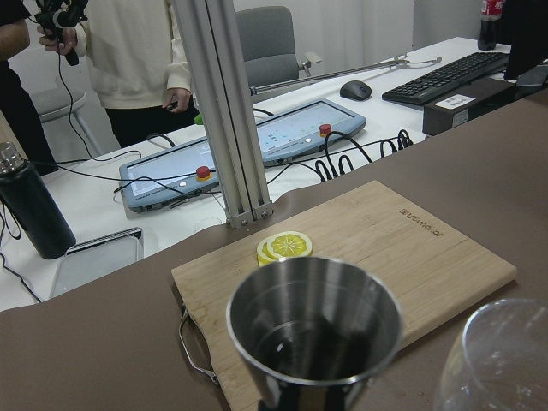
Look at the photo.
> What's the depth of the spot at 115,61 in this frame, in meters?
1.230
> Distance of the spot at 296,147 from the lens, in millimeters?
927
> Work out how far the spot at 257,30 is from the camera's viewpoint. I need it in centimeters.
208.4
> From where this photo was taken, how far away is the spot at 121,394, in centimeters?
39.7
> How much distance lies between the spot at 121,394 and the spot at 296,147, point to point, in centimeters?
65.5
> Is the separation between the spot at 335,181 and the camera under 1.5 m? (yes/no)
Yes.
